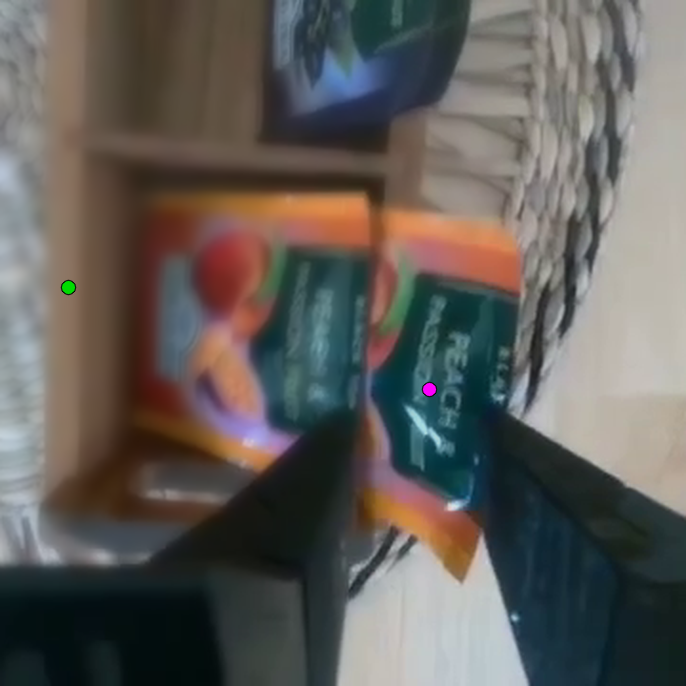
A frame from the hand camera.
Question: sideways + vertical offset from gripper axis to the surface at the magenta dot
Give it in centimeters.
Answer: right: 0.4 cm and up: 0.9 cm

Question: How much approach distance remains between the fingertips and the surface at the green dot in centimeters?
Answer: 3.7 cm

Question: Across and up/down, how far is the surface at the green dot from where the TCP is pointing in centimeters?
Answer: left: 7.3 cm and up: 2.0 cm

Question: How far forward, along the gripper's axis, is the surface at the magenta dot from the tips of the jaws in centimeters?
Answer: 0.5 cm

